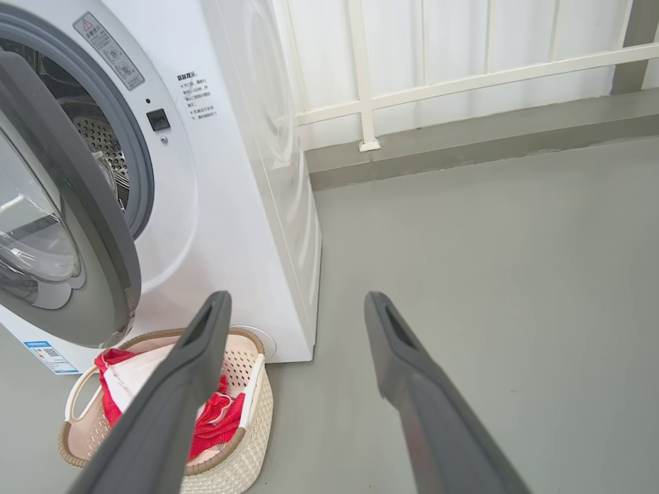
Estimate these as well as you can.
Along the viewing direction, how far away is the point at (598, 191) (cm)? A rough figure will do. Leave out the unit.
98

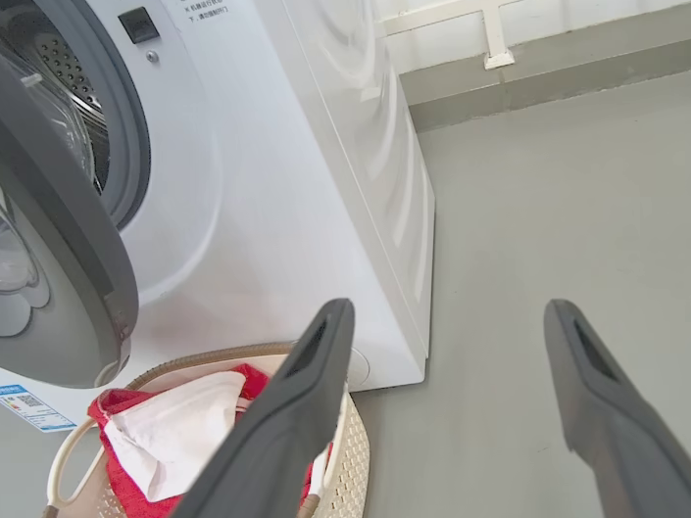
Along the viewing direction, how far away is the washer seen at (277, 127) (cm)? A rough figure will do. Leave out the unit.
41

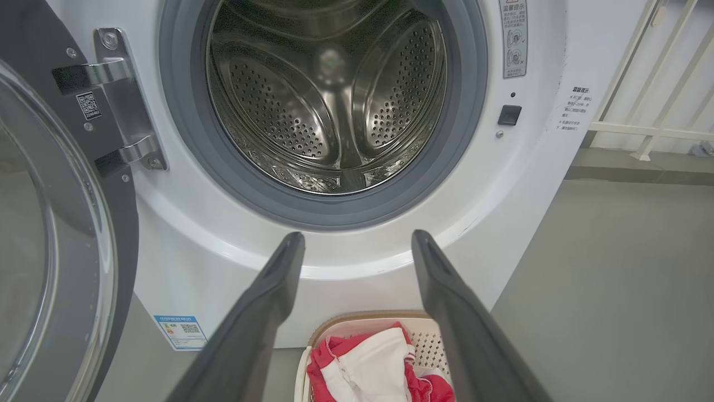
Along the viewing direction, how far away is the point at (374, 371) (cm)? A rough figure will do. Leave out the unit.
40

